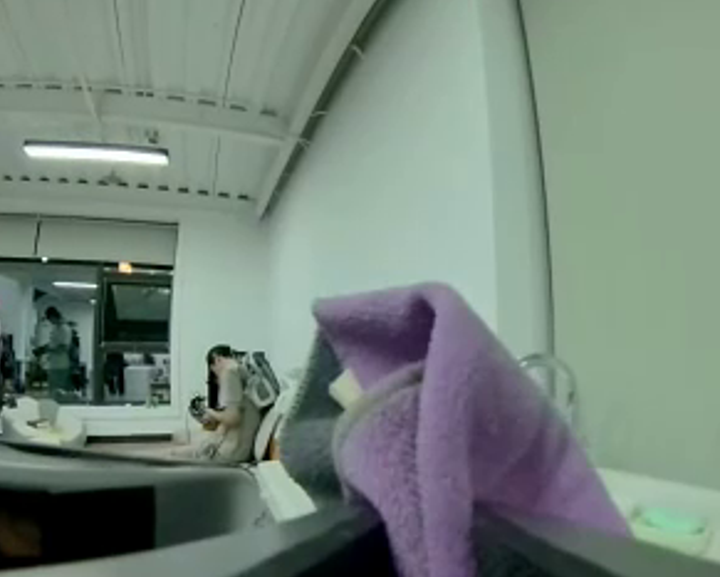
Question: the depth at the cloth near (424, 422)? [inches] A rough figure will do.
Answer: 4 inches, roughly.

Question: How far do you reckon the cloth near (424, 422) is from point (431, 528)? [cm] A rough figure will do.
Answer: Roughly 3 centimetres in a straight line.

